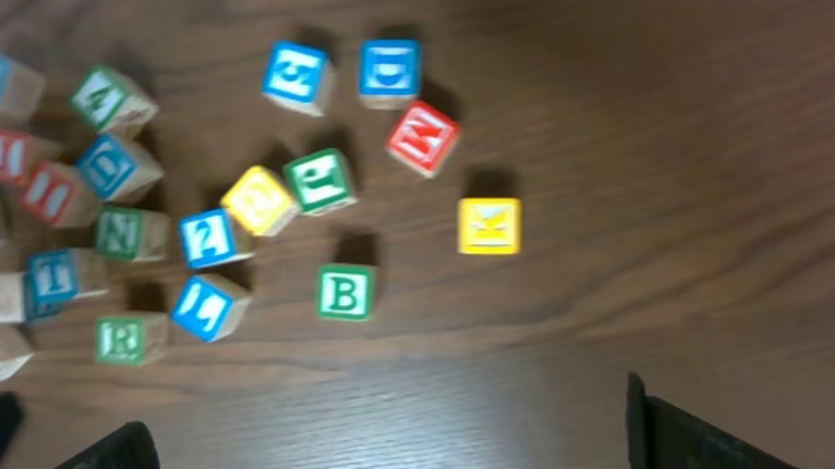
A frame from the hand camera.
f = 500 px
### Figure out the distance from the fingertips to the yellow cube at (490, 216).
0.197 meters

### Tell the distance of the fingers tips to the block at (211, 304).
0.222 meters

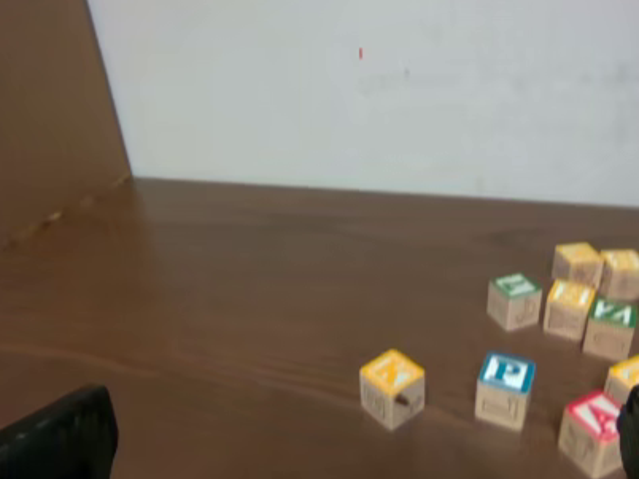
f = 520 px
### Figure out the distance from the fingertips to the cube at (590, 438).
0.230 meters

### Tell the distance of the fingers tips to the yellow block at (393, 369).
0.232 meters

